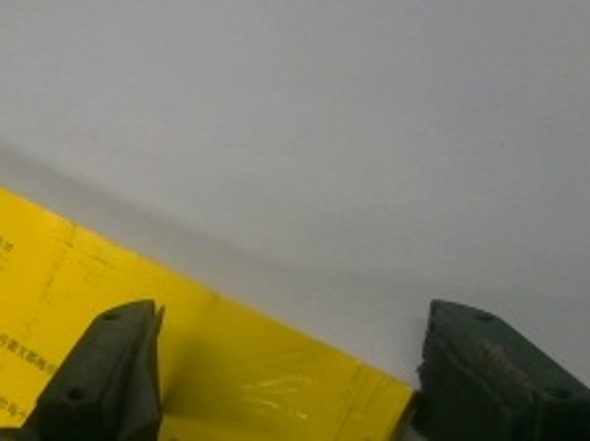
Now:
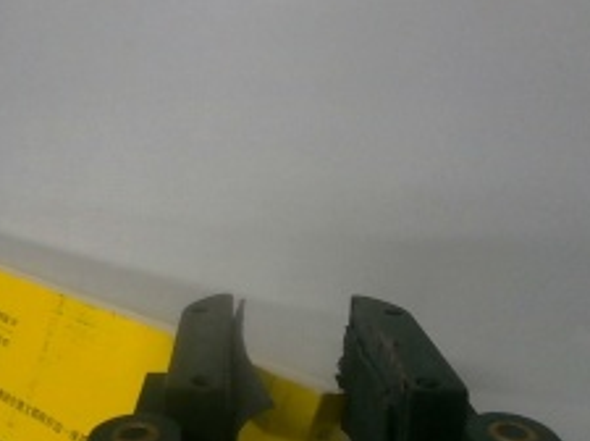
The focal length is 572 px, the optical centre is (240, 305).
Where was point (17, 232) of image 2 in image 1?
out of view
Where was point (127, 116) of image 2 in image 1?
[133, 32]
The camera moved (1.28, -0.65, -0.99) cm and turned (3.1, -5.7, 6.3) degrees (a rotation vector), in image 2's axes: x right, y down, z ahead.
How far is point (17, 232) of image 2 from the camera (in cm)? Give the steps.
In image 1: out of view, so can't triangulate
Depth by eye ≈ 18.5 cm
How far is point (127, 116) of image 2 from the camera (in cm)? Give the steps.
In image 1: (133, 32)
Lens distortion: small
Corrected for the turn = (133, 32) rotated by (-3.1, 5.7, -6.3) degrees = (166, 83)
Shift in x = 166 - 127 = 39 px
Pixels from centre = 166 - 240 = -74 px
Depth = (focal length * move right - pixels from centre * move ahead) / shift = (572 * 1.28 - (-74) * (-0.99)) / 39 = (732.16 - 73.26) / 39 = 658.9 / 39 = 16.9 cm
